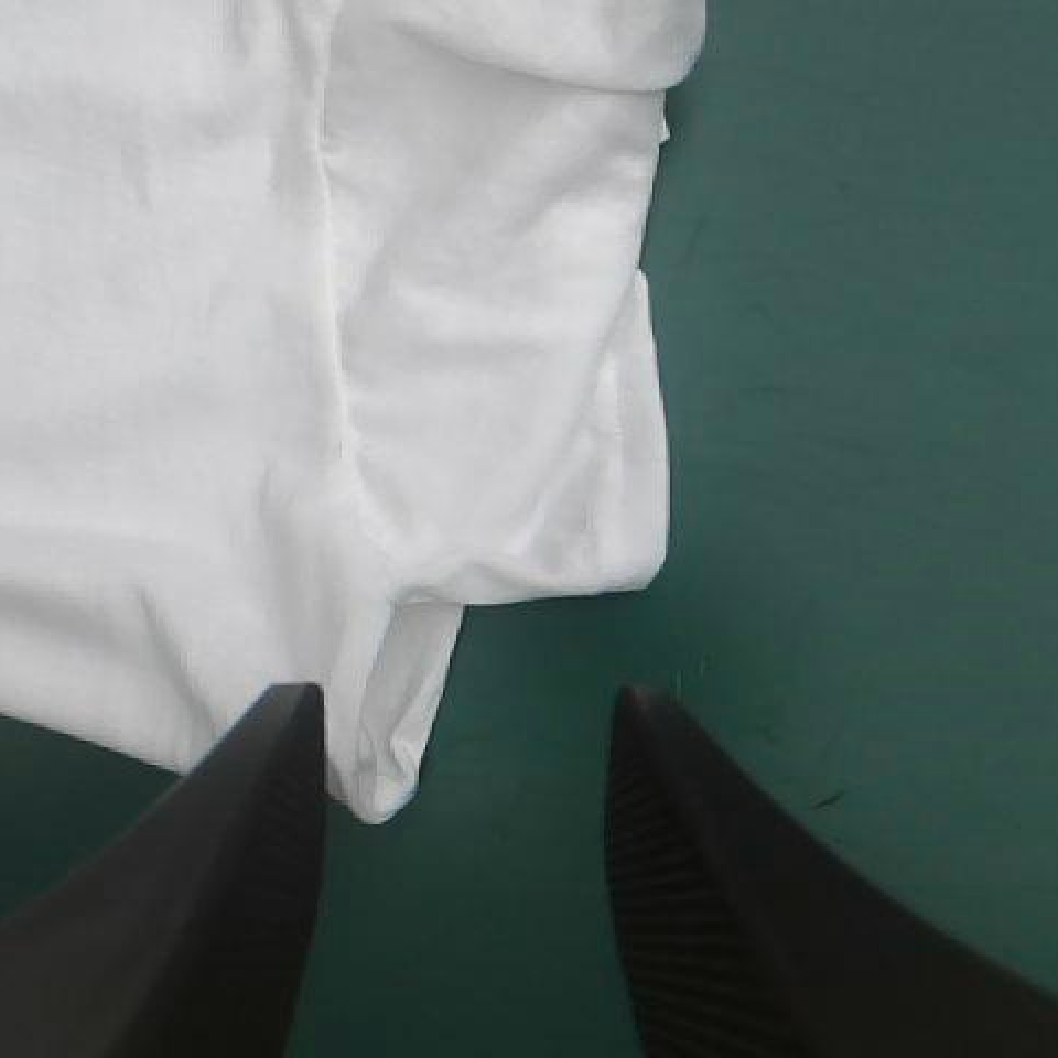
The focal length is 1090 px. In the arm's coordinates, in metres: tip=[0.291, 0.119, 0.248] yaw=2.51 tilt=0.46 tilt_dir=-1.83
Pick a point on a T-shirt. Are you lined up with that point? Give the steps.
T-shirt: at (479, 441)
Spot straight below the gripper: (567, 642)
Offset right in the image ≈ -0.023 m
Offset up in the image ≈ 0.051 m
Image right, in the arm's axes = (cos(yaw), sin(yaw)) = (cos(2.51), sin(2.51)) = (-0.807, 0.590)
Image up, in the arm's axes = (-sin(yaw), cos(yaw)) = (-0.590, -0.807)
Move = offset right · image right + offset up · image up = -0.023 · (-0.807, 0.590) + 0.051 · (-0.590, -0.807) = (-0.012, -0.055) m
New position = tip + move = (0.291, 0.119) + (-0.012, -0.055) = (0.279, 0.064) m
Length of the move = √((-0.012)² + (-0.055)²) = 0.056 m
Lined up (within 0.02 m)? 0.056 ≥ 0.02, so no
